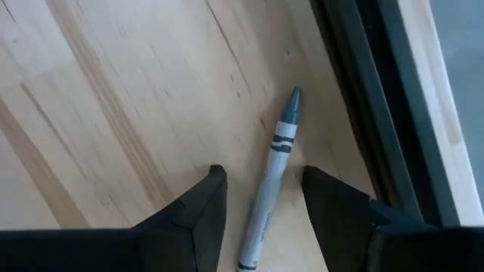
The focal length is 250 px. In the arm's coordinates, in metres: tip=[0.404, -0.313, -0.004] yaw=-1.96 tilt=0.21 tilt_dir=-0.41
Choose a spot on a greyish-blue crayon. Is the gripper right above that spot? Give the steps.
Greyish-blue crayon: pixel (276, 177)
Spot straight below the gripper: (270, 177)
Offset right in the picture ≈ 0.002 m
Offset up in the picture ≈ 0.003 m
Picture right, in the arm's axes = (cos(yaw), sin(yaw)) = (cos(-1.96), sin(-1.96)) = (-0.379, -0.925)
Picture up, in the arm's axes = (-sin(yaw), cos(yaw)) = (0.925, -0.379)
Move = offset right * picture right + offset up * picture up = 0.002 * (-0.379, -0.925) + 0.003 * (0.925, -0.379) = (0.002, -0.003) m
New position = tip + move = (0.404, -0.313) + (0.002, -0.003) = (0.406, -0.316) m
Length of the move = sqrt(0.002^2 + (-0.003)^2) = 0.004 m
Lined up (within 0.02 m)? 0.004 < 0.02, so yes
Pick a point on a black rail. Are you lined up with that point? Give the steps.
Black rail: pixel (363, 113)
Spot straight below the gripper: (270, 177)
Offset right in the picture ≈ 0.035 m
Offset up in the picture ≈ 0.030 m
Picture right, in the arm's axes = (cos(yaw), sin(yaw)) = (cos(-1.96), sin(-1.96)) = (-0.379, -0.925)
Picture up, in the arm's axes = (-sin(yaw), cos(yaw)) = (0.925, -0.379)
Move = offset right * picture right + offset up * picture up = 0.035 * (-0.379, -0.925) + 0.030 * (0.925, -0.379) = (0.014, -0.044) m
New position = tip + move = (0.404, -0.313) + (0.014, -0.044) = (0.418, -0.357) m
Length of the move = sqrt(0.014^2 + (-0.044)^2) = 0.046 m
Lined up (within 0.02 m)? 0.046 >= 0.02, so no
